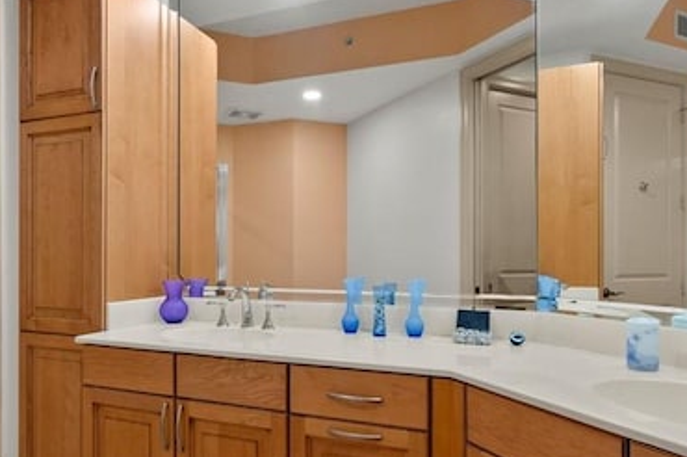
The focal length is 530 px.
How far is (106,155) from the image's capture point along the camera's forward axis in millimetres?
1981

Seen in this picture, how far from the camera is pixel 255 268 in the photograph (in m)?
2.24

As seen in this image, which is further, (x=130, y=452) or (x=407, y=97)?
(x=407, y=97)

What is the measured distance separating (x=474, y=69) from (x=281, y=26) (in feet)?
2.65

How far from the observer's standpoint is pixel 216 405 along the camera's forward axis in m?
1.57

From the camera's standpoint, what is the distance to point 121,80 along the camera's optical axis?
2.08 meters

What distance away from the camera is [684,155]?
4.75 feet

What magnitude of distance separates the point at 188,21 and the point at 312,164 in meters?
0.92

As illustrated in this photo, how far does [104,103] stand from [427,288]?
55.7 inches

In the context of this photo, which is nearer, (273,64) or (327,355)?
(327,355)

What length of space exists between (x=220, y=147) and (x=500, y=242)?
122 cm

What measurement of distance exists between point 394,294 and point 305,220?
0.48 m

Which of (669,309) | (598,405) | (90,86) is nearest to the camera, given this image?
(598,405)

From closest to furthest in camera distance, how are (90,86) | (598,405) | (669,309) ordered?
(598,405) → (669,309) → (90,86)

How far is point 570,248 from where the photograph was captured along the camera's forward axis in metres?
1.77

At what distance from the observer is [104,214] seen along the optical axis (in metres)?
1.96

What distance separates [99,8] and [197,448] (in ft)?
5.46

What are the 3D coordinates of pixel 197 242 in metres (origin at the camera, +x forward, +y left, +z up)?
(2.34, 0.67, -0.07)

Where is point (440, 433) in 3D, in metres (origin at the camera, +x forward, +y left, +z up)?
(1.37, -0.24, -0.53)

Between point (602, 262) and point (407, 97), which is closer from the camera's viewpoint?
point (602, 262)

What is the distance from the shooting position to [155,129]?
89.1 inches

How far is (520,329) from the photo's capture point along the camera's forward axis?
5.97 ft

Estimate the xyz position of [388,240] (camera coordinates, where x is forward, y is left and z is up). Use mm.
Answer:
(2046, -162, -50)
